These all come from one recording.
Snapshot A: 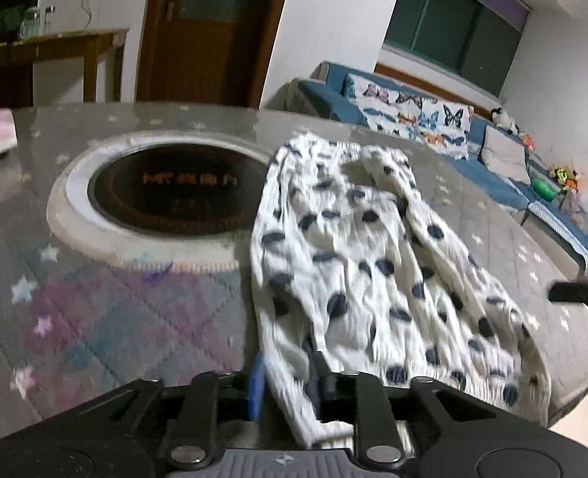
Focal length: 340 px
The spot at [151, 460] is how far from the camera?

Approximately 51 mm

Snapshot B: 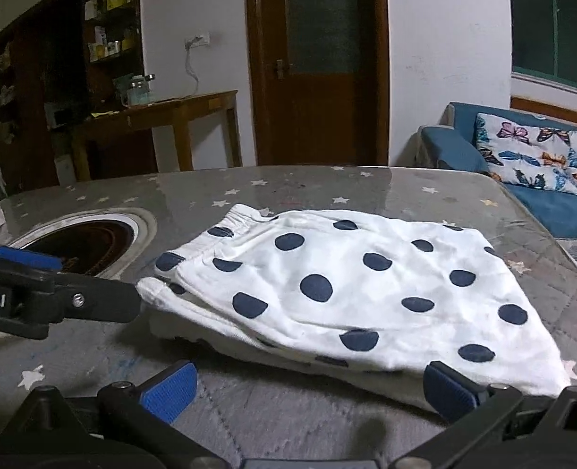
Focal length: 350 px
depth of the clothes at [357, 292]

Approximately 208 mm

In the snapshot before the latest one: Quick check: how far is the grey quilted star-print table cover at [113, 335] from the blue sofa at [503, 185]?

Approximately 2696 mm

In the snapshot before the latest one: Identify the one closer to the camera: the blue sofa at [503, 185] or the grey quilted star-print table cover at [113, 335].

The grey quilted star-print table cover

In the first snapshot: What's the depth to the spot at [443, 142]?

Approximately 2275 mm

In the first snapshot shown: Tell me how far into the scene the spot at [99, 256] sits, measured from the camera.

Approximately 233 mm

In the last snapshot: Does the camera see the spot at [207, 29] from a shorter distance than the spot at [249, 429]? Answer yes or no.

No

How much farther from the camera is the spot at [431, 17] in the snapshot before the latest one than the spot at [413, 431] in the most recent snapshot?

2392 mm

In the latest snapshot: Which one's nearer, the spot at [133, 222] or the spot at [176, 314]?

The spot at [176, 314]

